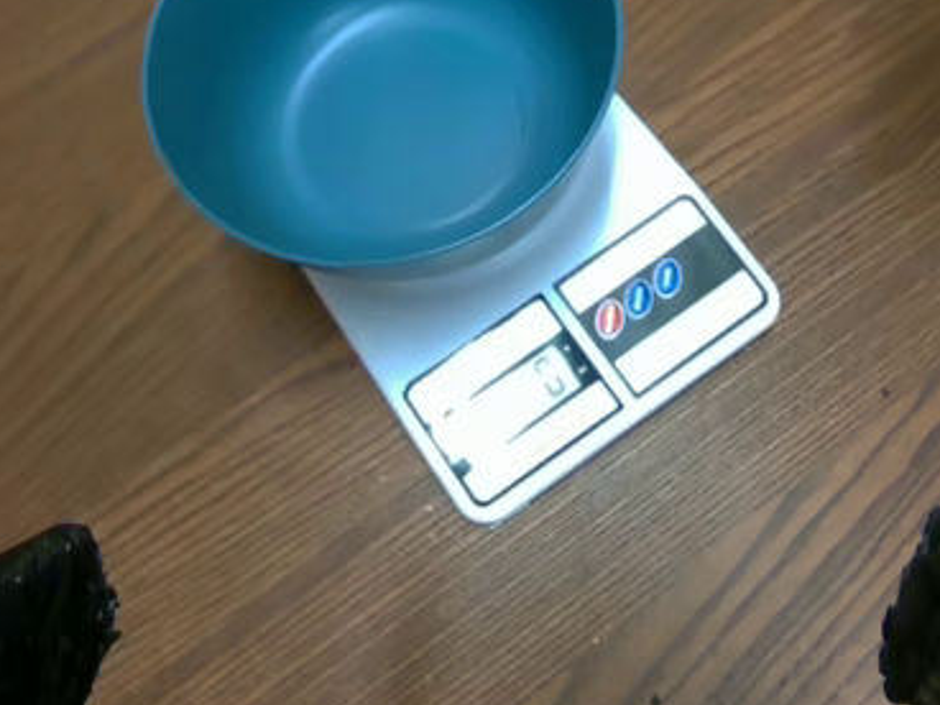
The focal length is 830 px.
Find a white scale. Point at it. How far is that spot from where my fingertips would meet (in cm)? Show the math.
Where the fingertips would meet: at (505, 574), depth ≈ 9.5 cm
White scale: at (530, 351), depth ≈ 32.7 cm
Forward = object depth − fingertip depth = 32.7 − 9.5 = 23.2 cm
Right of the fingertips ≈ 0.7 cm
Down from the fingertips ≈ -0.6 cm
Distance = √(forward² + right² + down²) = √(23.2² + 0.7² + (-0.6)²) = 23.2 cm
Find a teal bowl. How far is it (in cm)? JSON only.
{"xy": [384, 60], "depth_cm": 35.3}
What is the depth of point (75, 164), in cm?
39.8
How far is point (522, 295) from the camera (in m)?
0.332
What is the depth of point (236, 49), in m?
0.326
